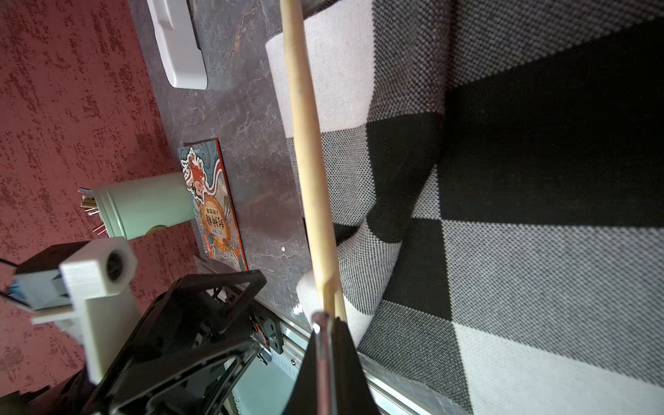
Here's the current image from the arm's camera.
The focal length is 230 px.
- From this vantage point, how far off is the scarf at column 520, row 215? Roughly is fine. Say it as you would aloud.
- thirteen centimetres
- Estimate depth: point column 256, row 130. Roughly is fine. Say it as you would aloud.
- twenty-nine centimetres
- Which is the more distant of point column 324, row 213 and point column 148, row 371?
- point column 148, row 371
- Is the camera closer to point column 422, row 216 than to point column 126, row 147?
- yes
